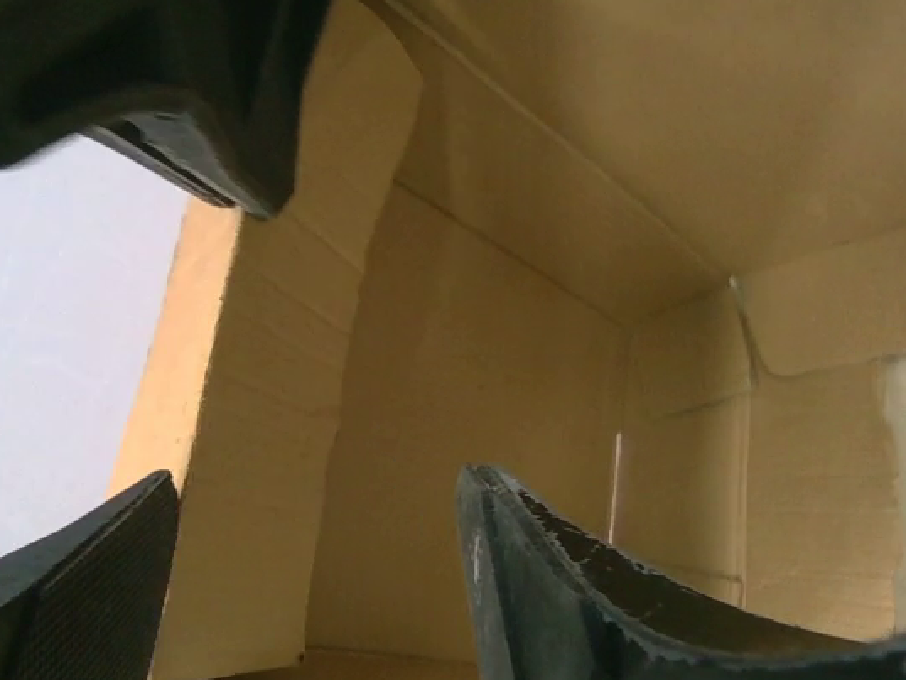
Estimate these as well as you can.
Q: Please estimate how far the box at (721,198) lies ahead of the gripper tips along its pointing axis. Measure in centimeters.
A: 16.7 cm
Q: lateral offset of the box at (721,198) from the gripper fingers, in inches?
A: right: 6.1 in
